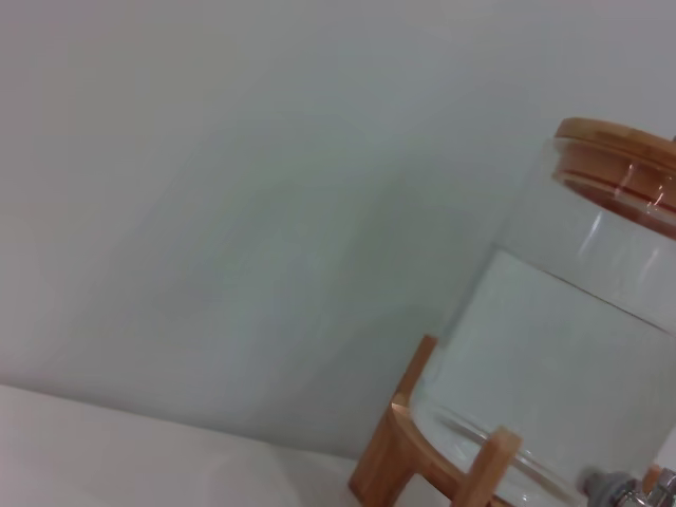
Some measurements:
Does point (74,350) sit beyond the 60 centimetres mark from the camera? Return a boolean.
False

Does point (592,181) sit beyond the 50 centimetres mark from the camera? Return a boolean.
False

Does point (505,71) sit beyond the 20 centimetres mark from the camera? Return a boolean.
True

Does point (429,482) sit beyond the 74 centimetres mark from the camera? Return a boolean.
False

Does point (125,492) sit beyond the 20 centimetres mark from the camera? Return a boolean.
True

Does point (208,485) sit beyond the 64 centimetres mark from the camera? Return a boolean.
False

